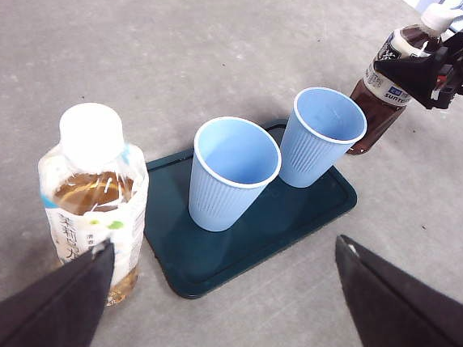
If the goal is to get the white cap at (91, 129) nearer the photo's vertical midline, should I tap its right or left side?
(a) left (b) right
Answer:
a
To centre the pale oolong bottle at (93, 175) by extending the frame, which side should I extend, left or right?
(a) right (b) left
Answer:
b
